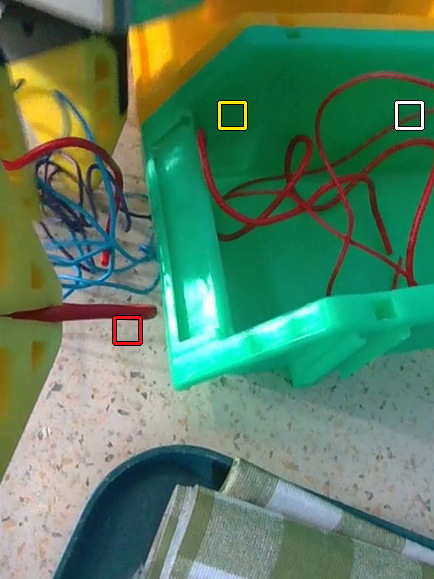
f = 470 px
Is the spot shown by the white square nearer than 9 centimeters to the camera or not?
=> no
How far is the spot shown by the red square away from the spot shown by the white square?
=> approx. 16.2 centimeters
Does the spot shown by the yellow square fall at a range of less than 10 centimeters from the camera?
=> no
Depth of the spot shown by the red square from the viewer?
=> approx. 20.0 centimeters
